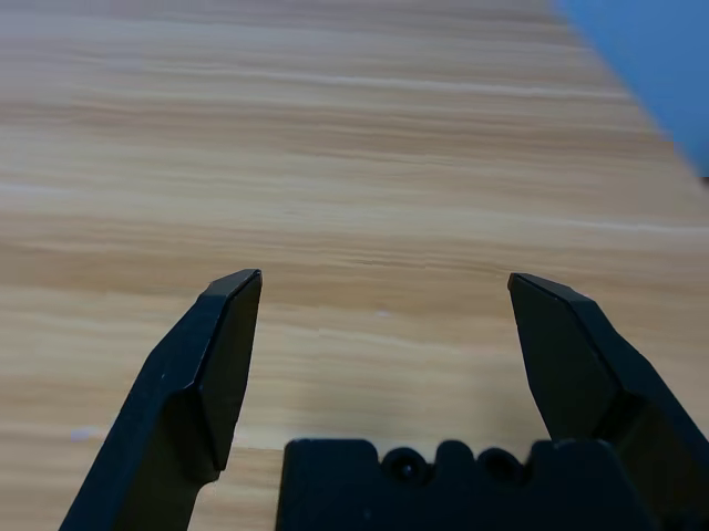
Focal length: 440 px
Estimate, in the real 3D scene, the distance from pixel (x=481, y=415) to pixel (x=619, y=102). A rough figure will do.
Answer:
37 centimeters
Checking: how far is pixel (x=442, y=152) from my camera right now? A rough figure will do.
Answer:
36 centimeters
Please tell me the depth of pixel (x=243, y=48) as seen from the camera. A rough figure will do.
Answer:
48 centimeters
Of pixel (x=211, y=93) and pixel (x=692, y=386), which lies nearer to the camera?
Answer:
pixel (x=692, y=386)
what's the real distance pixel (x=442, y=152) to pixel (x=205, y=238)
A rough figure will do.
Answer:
20 centimeters
